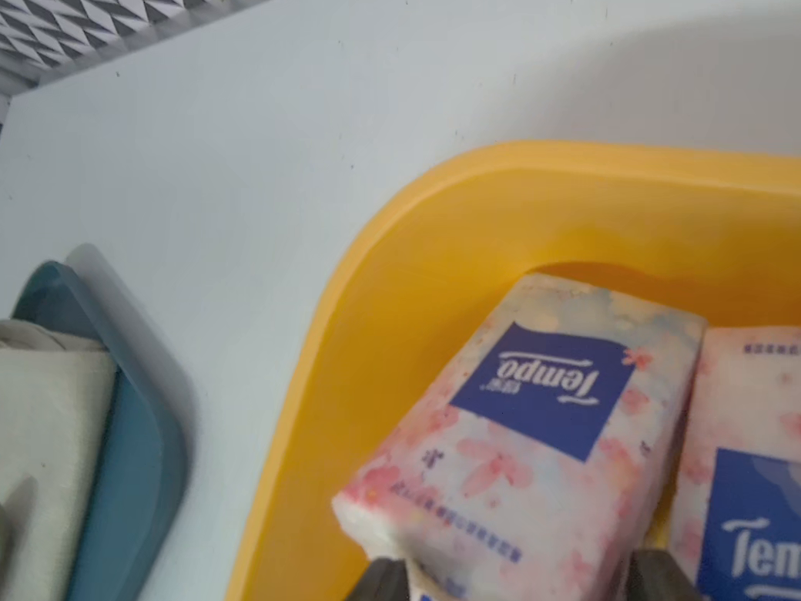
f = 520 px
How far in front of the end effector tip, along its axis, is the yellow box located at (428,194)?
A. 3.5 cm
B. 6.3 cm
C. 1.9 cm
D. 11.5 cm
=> A. 3.5 cm
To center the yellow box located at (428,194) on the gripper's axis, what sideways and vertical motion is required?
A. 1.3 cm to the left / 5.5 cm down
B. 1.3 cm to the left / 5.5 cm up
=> B. 1.3 cm to the left / 5.5 cm up
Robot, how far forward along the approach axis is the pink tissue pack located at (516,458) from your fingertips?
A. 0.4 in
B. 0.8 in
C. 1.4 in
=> A. 0.4 in
